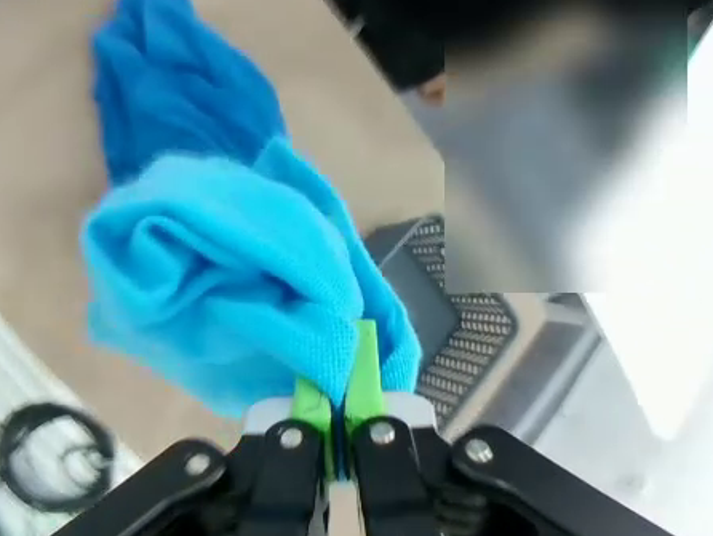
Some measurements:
### Find the real distance, not the image one, between pixel (96, 108) and pixel (641, 194). Tell me briefly.
roughly 1017 millimetres

### Distance of pixel (683, 255) from the lens? Tell me briefly.
Looks like 1181 millimetres.

### Is the distance from the camera to pixel (694, 308) smaller than the distance from the camera to pixel (96, 108)? Return a boolean.
false

### If you stretched a string from pixel (694, 308) straight to pixel (194, 45), how long would it be? Tell me briefly.
Best guess: 1205 millimetres.

### Pixel (712, 77) is less than 2000 millimetres from camera, true? Return a boolean.
true

### Range to pixel (641, 194)? Tell me briefly.
1095 millimetres, roughly.

### Which of the two, pixel (341, 108) or pixel (194, 45), is further from the camera? Tell me briefly.
Pixel (341, 108) is more distant.

